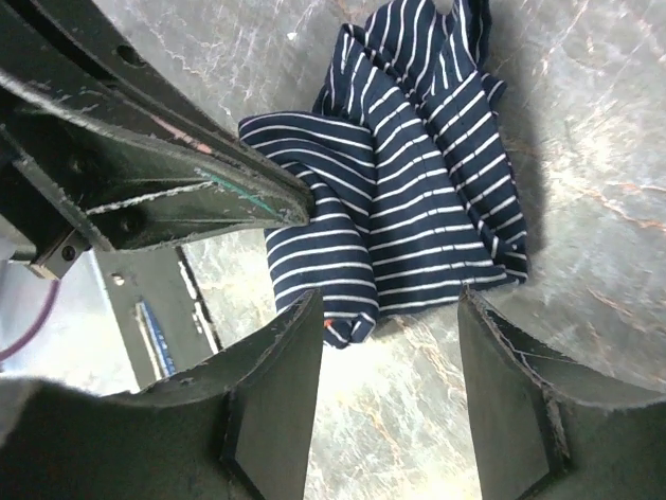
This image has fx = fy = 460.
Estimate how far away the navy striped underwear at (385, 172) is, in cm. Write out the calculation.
True size ~ 11.6 cm
Edge pixels: (355, 26), (415, 312)
Size in pixels = sqrt((415 - 355)**2 + (312 - 26)**2) = 292 px
Distance from the camera = focal length * true size / size in pixels = 460 * 11.6 / 292 = 18.3 cm
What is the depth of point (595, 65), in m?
0.141
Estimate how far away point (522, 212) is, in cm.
15.8
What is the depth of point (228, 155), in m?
0.161
